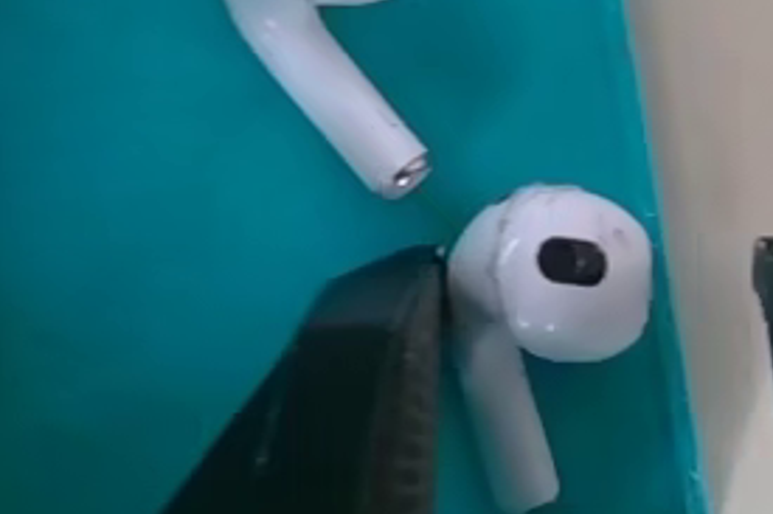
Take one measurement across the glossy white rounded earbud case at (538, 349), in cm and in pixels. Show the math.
Physical size ≈ 1.5 cm
Endpoints: (456, 349), (625, 349)
Size in pixels = 625 - 456 = 169 px
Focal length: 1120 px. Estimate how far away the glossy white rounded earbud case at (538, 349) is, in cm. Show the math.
Distance from the camera = focal length · physical size / size in pixels = 1120 · 1.5 / 169 = 9.9 cm
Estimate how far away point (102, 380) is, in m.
0.100
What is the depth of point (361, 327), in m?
0.076
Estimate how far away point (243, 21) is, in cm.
9.1
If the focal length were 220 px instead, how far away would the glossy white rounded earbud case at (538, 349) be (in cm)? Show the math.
Distance from the camera = focal length · physical size / size in pixels = 220 · 1.5 / 169 = 2.0 cm
